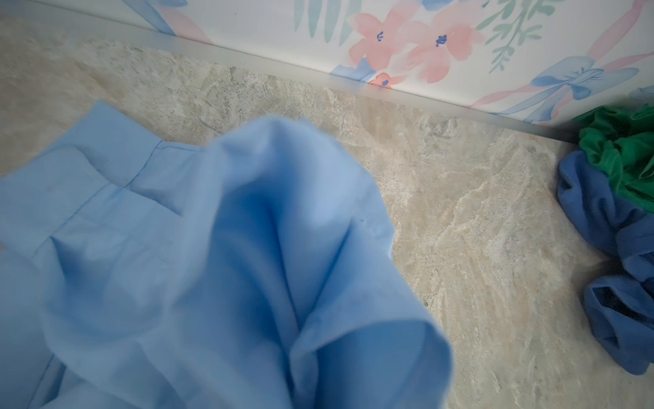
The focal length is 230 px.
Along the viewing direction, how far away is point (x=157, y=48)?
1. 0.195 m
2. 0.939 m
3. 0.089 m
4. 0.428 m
1
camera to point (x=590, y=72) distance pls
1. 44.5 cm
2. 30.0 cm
2
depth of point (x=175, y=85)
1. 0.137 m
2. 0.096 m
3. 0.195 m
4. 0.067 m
3
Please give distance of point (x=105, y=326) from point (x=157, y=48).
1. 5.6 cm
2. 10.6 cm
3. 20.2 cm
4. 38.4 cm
3
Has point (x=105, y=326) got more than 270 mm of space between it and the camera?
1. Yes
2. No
2
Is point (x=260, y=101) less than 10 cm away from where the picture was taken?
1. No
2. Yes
1
